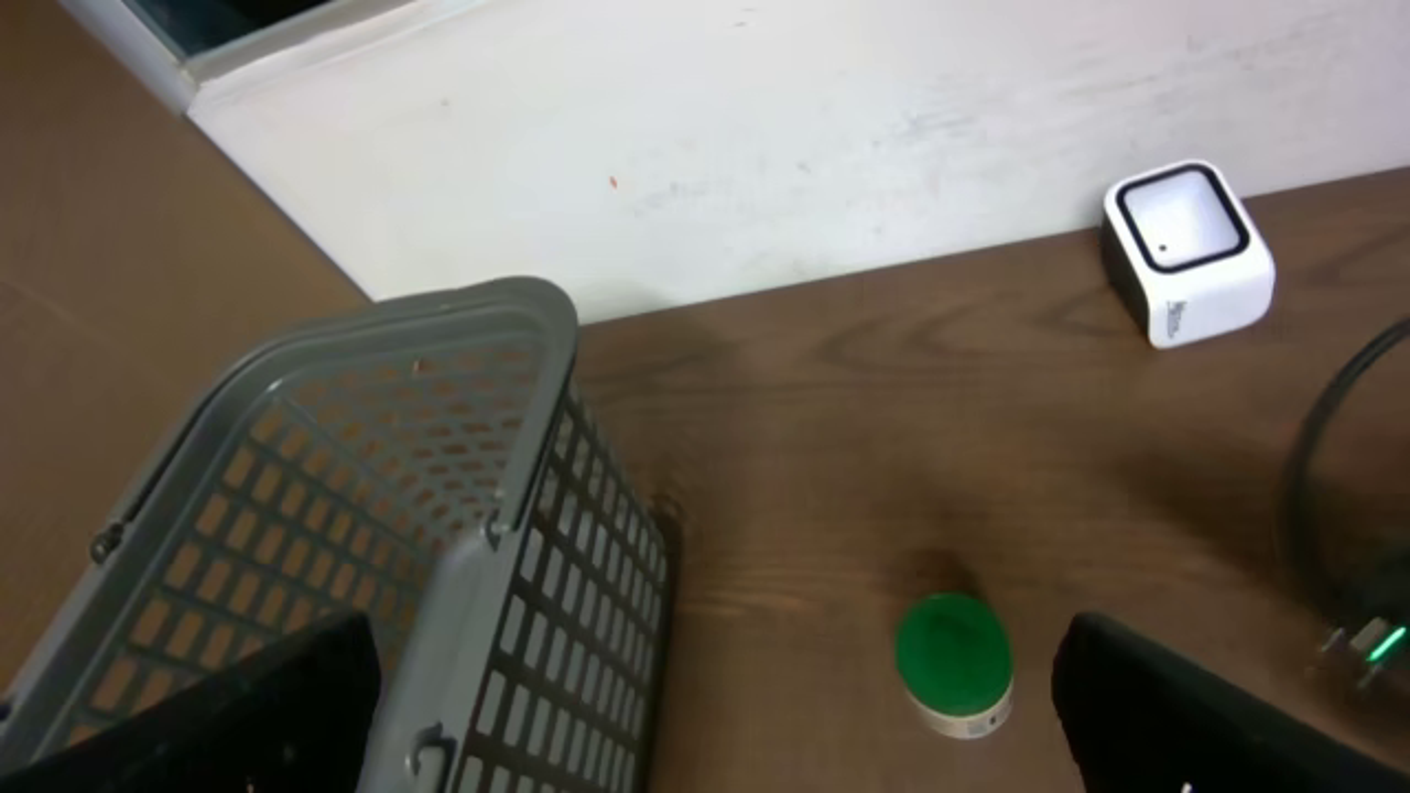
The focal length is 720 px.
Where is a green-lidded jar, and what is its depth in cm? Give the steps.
Position in the image: (952, 642)
Edges: (897, 666), (1012, 666)
Apparent size = 1012 - 897 = 115 px
Real size ≈ 6.4 cm
Depth = focal length · real size / apparent size = 720 · 6.4 / 115 = 40.1 cm
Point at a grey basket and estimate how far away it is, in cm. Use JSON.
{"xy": [384, 476], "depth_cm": 57.8}
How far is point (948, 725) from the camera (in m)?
0.427
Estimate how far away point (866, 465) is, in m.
0.595
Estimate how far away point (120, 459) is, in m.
0.551
